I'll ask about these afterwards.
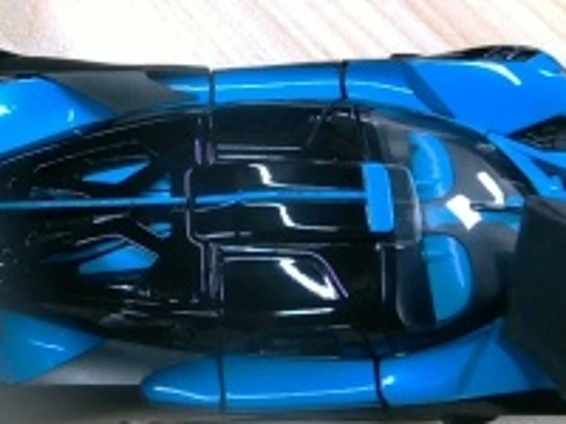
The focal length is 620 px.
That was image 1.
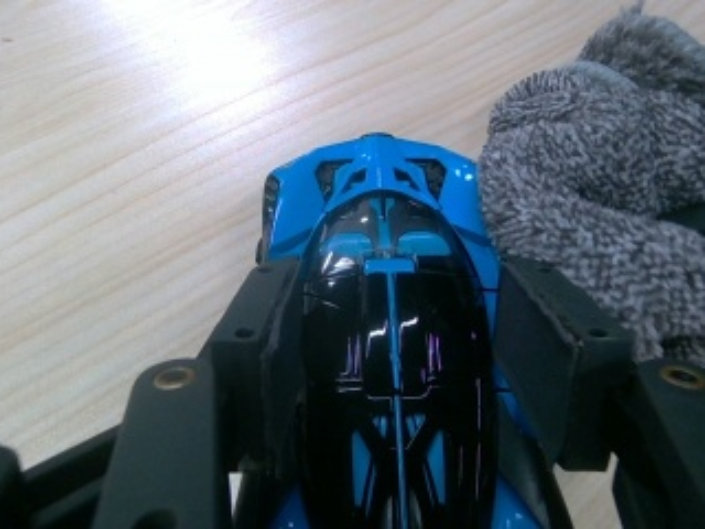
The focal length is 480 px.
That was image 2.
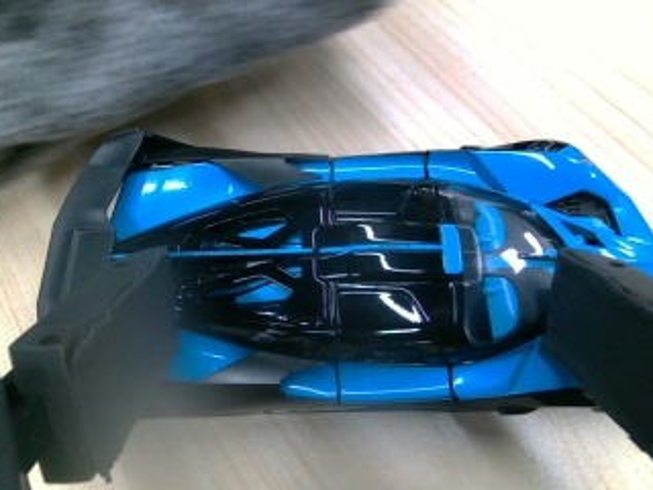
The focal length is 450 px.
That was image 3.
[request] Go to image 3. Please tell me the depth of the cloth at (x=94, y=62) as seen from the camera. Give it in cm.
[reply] 11.1cm.
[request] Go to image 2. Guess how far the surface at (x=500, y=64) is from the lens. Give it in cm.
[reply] The depth is 19.9cm.
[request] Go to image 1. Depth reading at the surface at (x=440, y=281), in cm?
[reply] Depth: 10.5cm.
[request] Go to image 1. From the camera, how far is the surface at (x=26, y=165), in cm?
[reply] 10.1cm.
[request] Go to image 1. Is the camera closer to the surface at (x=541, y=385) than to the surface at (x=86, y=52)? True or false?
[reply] true
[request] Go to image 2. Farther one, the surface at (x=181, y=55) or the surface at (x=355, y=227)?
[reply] The surface at (x=181, y=55) is further.
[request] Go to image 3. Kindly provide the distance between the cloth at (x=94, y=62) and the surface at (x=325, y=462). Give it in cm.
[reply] About 11.7cm.
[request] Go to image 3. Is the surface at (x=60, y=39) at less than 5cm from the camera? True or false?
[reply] false
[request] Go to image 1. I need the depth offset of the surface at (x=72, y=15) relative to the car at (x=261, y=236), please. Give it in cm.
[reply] 5.1cm.
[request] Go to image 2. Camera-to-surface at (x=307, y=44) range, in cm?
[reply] 20.6cm.
